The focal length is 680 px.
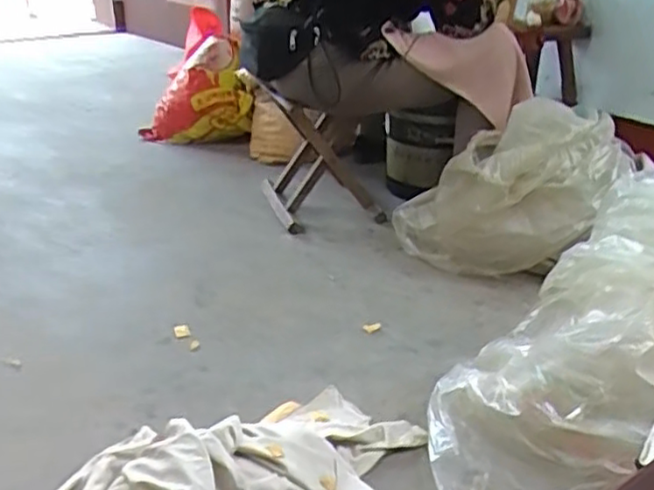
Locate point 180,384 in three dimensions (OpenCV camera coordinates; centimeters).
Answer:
(-24.7, 23.6, 115.4)

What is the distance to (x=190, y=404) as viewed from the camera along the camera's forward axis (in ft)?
3.633

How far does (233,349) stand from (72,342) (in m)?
0.278

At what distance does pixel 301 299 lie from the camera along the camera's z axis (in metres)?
1.331

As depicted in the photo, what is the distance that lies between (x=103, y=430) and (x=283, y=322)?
36.6 centimetres

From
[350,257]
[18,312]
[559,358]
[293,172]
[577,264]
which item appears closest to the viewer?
[559,358]

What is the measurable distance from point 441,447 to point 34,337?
0.714 meters

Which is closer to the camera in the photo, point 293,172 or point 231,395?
point 231,395

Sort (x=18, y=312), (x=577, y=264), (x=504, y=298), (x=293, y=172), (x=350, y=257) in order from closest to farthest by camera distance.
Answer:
(x=577, y=264) → (x=18, y=312) → (x=504, y=298) → (x=350, y=257) → (x=293, y=172)

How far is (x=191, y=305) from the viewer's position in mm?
1419

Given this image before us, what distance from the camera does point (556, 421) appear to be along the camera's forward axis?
2.925 ft

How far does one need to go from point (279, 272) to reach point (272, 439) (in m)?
0.616

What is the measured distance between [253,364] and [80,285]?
0.436 meters

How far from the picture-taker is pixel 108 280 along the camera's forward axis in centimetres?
142.6

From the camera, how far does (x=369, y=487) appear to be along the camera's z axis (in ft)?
3.115

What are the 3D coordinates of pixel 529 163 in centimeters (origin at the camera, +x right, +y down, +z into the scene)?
(45.2, -18.3, 152.8)

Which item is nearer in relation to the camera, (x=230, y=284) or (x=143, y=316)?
(x=143, y=316)

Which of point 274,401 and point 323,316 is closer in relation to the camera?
point 274,401

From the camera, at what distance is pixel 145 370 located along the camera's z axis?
1.176 metres

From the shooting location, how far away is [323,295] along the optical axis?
4.490 ft

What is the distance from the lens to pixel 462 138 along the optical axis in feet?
5.854

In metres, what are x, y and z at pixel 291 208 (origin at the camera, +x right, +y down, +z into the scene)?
(-0.099, -0.100, 1.885)

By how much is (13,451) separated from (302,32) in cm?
122.7
